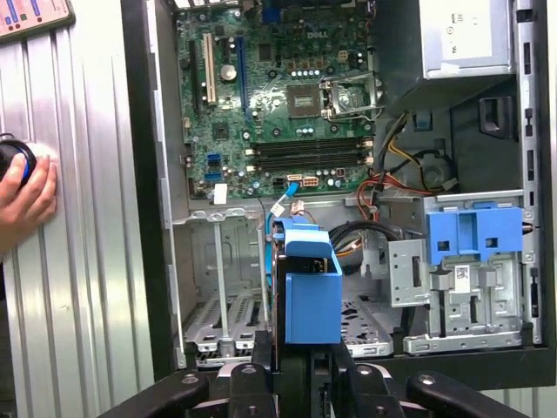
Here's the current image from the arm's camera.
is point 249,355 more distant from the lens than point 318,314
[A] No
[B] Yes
[B]
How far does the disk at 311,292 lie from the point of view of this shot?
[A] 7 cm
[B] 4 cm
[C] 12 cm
[C]
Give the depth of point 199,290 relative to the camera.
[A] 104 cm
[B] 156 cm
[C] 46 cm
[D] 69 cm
[C]
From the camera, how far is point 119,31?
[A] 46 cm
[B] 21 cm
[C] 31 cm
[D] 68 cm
[A]
